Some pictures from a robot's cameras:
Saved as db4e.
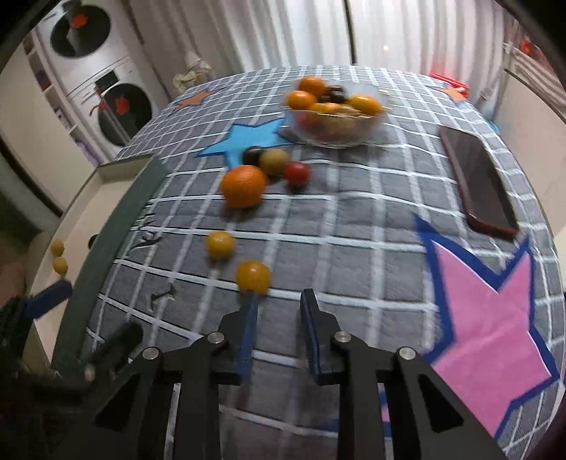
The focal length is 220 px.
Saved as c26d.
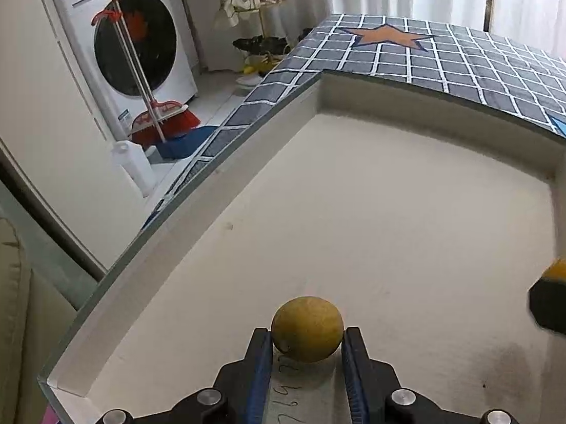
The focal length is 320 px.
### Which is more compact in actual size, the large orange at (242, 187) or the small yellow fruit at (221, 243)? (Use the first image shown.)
the small yellow fruit

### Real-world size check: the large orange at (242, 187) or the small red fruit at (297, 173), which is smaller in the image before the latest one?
the small red fruit

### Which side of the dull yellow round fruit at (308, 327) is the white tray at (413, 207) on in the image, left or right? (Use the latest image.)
right

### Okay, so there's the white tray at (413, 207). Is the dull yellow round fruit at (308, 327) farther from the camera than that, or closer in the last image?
closer

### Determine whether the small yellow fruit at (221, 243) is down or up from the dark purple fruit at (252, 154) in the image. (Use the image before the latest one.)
down

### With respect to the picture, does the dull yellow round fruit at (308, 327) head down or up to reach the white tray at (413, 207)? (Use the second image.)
up

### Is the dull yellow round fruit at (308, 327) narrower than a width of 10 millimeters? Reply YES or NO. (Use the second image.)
NO

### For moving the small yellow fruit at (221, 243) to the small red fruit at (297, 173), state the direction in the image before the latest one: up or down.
up

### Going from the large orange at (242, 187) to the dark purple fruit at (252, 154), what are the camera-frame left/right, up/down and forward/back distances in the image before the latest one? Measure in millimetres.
right 3 millimeters, up 43 millimeters and forward 34 millimeters

